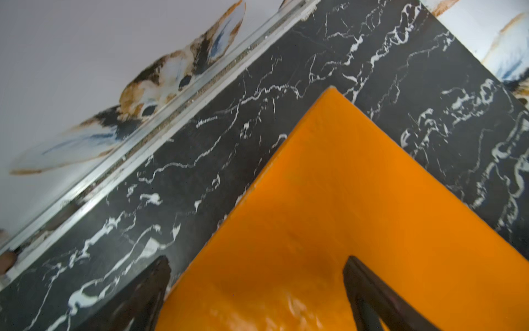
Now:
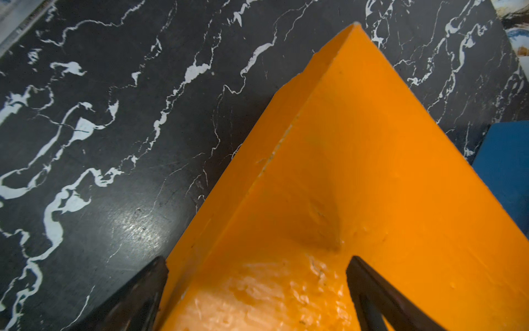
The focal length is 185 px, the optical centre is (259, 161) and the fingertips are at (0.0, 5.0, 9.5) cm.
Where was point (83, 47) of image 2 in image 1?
[164, 182]
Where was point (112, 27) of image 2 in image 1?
[187, 168]
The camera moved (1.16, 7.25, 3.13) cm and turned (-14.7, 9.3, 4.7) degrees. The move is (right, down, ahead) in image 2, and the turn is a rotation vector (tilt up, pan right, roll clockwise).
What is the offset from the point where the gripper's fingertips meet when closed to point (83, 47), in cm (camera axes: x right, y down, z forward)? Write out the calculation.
Same point in image 1: (164, 182)
Lens distortion: small, but non-square pixels can throw off triangulation
Depth ≈ 15.7 cm
Right of the camera ≈ -15.0 cm
Down from the camera ≈ -9.1 cm
From the fingertips = (right, down, depth) - fingertips = (-15.0, -9.1, 15.7) - (0.0, 5.0, 9.5) = (-15.0, -14.1, 6.2) cm
Would the fingertips close on that exact spot? no
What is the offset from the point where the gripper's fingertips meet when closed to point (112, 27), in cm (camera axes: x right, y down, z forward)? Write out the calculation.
Same point in image 1: (187, 168)
Lens distortion: small, but non-square pixels can throw off triangulation
Depth ≈ 16.2 cm
Right of the camera ≈ -12.8 cm
Down from the camera ≈ -11.0 cm
From the fingertips = (right, down, depth) - fingertips = (-12.8, -11.0, 16.2) - (0.0, 5.0, 9.5) = (-12.8, -16.0, 6.7) cm
Would the fingertips close on that exact spot? no
